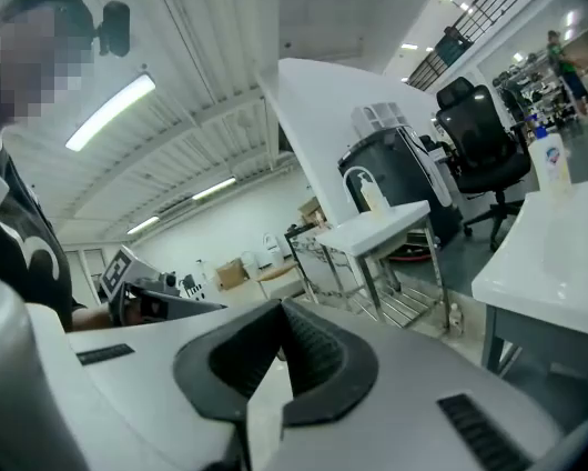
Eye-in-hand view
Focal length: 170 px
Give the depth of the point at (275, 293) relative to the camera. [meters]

1.629

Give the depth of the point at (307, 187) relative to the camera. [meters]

5.096

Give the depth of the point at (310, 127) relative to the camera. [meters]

1.475

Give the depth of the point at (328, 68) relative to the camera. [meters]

2.298

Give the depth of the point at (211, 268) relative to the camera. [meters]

4.821

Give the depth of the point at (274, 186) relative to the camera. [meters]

4.999

